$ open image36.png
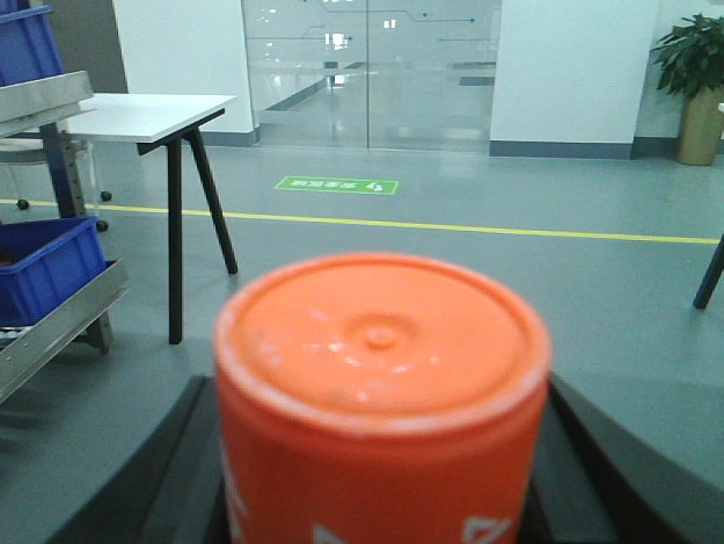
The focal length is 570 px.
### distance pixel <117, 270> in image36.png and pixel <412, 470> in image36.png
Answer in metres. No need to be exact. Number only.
1.8

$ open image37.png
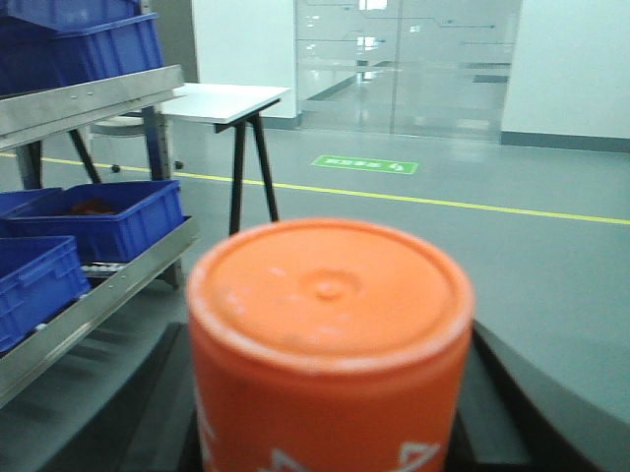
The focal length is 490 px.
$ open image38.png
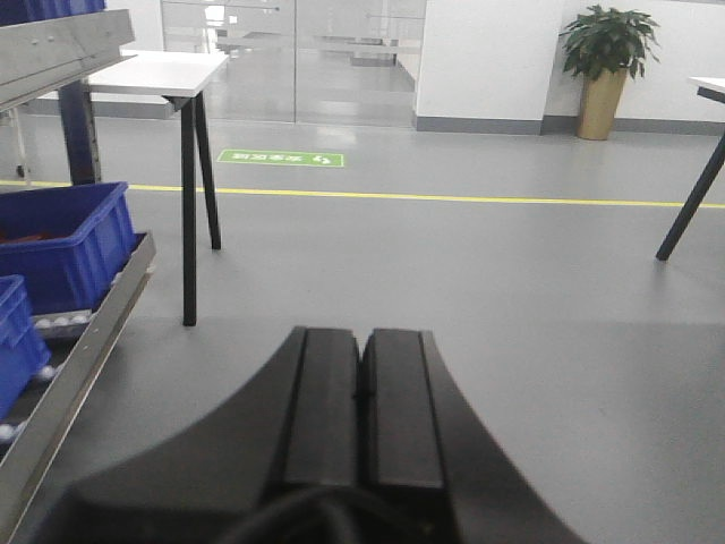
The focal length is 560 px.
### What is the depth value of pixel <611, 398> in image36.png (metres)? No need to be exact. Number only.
1.7

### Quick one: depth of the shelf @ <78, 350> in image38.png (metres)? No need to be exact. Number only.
1.0

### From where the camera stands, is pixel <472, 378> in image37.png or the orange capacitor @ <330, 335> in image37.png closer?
orange capacitor @ <330, 335> in image37.png

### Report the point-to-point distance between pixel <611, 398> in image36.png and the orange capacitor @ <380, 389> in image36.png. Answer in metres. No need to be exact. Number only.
1.8

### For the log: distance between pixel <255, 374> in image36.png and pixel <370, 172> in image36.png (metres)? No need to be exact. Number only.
3.8

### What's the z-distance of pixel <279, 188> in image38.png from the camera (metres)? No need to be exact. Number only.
3.0

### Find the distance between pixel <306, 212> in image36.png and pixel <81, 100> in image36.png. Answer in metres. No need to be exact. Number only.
1.7

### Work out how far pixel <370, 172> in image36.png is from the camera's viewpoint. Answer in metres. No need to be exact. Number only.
3.9

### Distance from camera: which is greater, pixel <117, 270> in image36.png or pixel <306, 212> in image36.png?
pixel <306, 212> in image36.png

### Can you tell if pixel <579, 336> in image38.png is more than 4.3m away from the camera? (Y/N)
N

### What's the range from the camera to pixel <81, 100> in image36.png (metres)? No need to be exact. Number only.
1.5

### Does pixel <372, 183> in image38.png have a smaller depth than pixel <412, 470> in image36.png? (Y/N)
N

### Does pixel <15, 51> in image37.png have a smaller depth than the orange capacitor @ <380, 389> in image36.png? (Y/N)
N

